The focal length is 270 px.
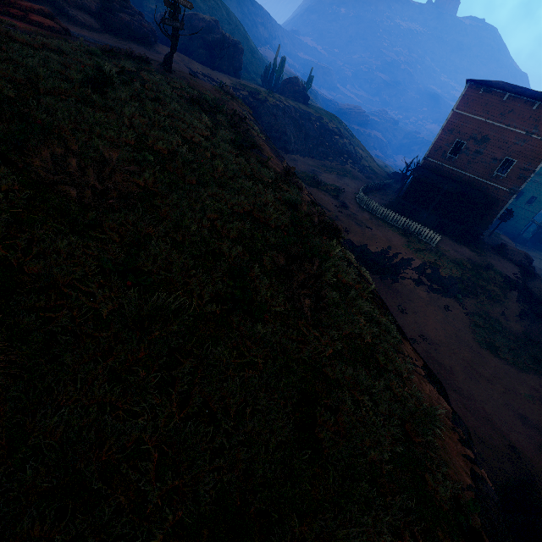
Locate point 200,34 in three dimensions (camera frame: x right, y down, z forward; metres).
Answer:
(-9.30, -31.12, 35.62)

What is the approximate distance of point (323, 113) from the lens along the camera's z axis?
141 ft

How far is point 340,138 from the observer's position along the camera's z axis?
4066 cm

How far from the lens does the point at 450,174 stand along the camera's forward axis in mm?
24672

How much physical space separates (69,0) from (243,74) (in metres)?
40.7

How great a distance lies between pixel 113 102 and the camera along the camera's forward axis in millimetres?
6133

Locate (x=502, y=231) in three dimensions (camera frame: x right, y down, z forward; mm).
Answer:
(39476, -6712, 46188)

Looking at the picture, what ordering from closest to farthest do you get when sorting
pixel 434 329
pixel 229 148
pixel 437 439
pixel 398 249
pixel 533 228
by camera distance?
pixel 437 439 < pixel 229 148 < pixel 434 329 < pixel 398 249 < pixel 533 228

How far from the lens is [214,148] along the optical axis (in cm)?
781

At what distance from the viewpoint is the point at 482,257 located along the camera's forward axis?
22922mm

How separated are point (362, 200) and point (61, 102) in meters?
24.0

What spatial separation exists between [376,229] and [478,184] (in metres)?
11.5

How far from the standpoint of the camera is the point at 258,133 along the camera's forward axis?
46.5 ft

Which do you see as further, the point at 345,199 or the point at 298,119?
the point at 298,119

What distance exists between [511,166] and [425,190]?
6245 millimetres

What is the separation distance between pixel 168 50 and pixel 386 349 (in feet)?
110

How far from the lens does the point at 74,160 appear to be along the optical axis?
3566 millimetres

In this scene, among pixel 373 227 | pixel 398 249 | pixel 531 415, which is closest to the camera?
pixel 531 415

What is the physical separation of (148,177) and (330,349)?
4.26 m

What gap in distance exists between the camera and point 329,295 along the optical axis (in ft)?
16.5

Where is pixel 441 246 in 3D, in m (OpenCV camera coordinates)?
(14.20, -2.01, 22.55)

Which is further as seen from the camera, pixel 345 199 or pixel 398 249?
pixel 345 199

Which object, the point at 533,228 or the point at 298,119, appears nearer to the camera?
the point at 298,119
